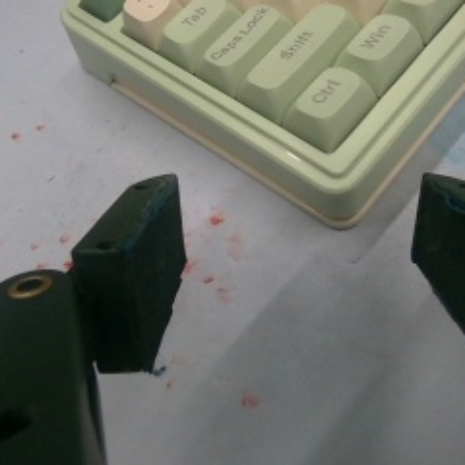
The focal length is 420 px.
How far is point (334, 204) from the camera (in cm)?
11.9
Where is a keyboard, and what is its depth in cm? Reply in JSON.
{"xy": [312, 86], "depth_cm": 11.9}
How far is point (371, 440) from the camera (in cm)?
10.3
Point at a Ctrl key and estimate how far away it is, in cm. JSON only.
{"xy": [330, 109], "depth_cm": 11.3}
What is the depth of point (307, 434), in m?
0.107
